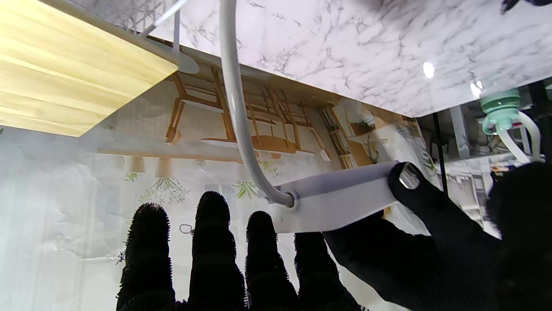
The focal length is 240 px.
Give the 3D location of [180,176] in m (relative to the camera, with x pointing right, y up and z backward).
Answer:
(-0.217, -0.046, -0.572)

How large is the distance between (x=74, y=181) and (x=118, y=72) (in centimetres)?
41.7

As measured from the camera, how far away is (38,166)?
0.445 m

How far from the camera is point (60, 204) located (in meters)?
0.443

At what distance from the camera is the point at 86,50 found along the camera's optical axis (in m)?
0.148

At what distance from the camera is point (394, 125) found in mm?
1226

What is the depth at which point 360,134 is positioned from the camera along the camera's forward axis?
1.191 meters

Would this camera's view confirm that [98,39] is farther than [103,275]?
No

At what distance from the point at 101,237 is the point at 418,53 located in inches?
28.63

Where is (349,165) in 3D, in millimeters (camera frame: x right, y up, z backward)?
(325, -30, -970)

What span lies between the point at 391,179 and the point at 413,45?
423mm

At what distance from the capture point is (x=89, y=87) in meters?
0.194

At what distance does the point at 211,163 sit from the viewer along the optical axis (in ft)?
2.055

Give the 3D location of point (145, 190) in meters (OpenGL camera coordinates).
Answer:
(-0.277, -0.073, -0.525)

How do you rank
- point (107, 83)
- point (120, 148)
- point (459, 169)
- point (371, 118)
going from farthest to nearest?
point (459, 169) → point (371, 118) → point (120, 148) → point (107, 83)

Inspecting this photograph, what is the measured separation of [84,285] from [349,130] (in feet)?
3.532

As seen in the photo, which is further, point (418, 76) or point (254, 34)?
point (418, 76)

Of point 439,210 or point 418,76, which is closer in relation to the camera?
point 439,210

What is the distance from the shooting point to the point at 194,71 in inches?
30.29

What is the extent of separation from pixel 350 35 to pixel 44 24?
1.368 feet

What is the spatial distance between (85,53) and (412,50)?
524mm

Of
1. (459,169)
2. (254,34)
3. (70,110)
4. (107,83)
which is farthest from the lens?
(459,169)

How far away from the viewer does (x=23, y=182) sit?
42.5 cm
